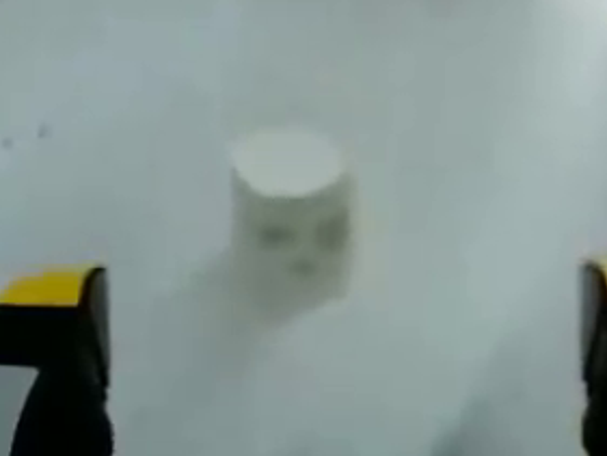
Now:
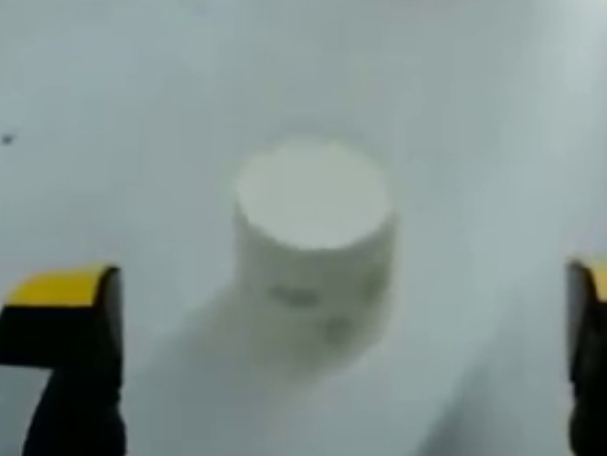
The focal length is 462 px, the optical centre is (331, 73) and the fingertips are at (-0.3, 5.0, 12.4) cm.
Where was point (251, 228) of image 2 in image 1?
[242, 185]
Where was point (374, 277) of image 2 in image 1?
[341, 231]
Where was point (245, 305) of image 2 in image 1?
[239, 270]
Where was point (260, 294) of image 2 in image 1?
[254, 254]
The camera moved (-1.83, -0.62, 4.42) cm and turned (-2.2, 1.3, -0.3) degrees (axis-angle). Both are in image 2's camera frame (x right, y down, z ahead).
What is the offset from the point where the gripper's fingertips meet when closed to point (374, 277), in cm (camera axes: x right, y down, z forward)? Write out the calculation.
In image 1: (341, 231)
Lens distortion: too large to triangulate
Estimated depth ≈ 14.3 cm
Right of the camera ≈ 1.4 cm
Down from the camera ≈ 6.8 cm
From the fingertips = (right, down, depth) - fingertips = (1.4, 6.8, 14.3) - (-0.3, 5.0, 12.4) = (1.7, 1.8, 1.9) cm
Between the fingers? no
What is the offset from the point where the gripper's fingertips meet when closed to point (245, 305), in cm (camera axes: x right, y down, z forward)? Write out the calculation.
In image 1: (239, 270)
Lens distortion: too large to triangulate
Estimated depth ≈ 18.6 cm
Right of the camera ≈ -3.9 cm
Down from the camera ≈ 10.4 cm
From the fingertips = (right, down, depth) - fingertips = (-3.9, 10.4, 18.6) - (-0.3, 5.0, 12.4) = (-3.6, 5.4, 6.2) cm
Between the fingers? no
